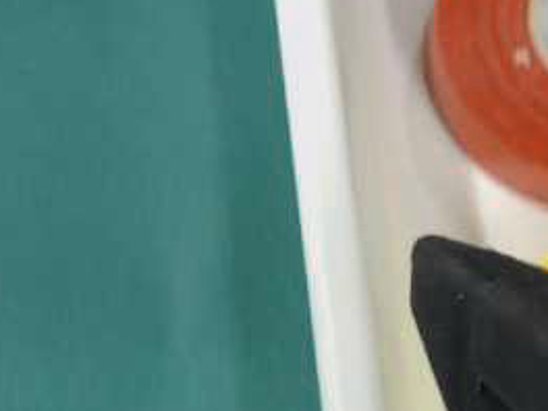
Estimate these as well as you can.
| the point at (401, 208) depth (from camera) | 0.279 m |
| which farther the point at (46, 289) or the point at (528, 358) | the point at (46, 289) |
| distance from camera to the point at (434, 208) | 0.281 m |
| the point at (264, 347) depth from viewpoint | 0.275 m |
